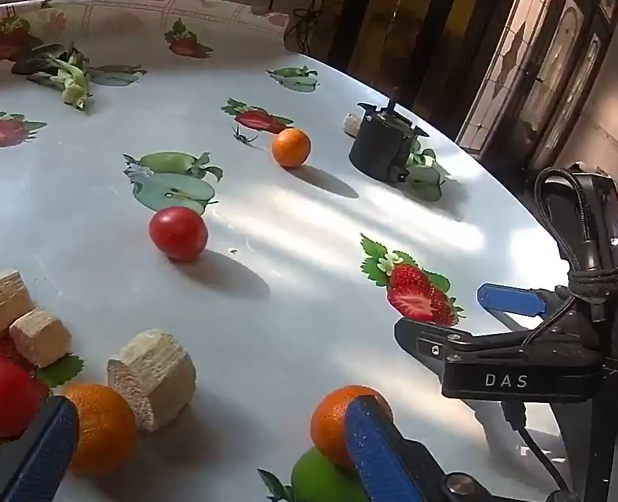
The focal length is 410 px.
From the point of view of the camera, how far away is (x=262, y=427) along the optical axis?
0.582 feet

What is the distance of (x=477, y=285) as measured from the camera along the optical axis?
0.334 m

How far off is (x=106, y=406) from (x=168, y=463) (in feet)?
0.134

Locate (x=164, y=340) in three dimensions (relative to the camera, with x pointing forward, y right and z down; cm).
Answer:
(15.8, -5.9, 3.7)

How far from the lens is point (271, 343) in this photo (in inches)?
8.47

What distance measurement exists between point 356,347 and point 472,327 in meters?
0.111

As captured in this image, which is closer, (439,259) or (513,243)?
(439,259)

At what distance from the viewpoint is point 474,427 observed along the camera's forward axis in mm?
222

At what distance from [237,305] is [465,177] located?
31.5cm

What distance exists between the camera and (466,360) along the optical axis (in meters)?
0.182

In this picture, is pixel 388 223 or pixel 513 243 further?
pixel 513 243

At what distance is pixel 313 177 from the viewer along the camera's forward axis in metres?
0.365

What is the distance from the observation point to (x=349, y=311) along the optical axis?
25.5cm

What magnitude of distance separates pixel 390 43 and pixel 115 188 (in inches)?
51.56

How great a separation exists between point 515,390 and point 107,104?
1.364 ft

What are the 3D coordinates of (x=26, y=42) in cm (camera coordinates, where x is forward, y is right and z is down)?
(41.3, -36.3, -30.8)

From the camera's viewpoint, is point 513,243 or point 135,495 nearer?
point 135,495

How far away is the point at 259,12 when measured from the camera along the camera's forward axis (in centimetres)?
63.5

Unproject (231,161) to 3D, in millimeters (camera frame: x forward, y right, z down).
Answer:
(342, -64, -78)

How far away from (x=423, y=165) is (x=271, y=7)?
3.963 feet

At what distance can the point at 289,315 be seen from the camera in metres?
0.235

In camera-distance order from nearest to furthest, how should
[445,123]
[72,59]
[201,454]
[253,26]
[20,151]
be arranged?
[201,454] → [20,151] → [72,59] → [253,26] → [445,123]

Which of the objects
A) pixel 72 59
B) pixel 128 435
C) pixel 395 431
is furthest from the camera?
pixel 72 59
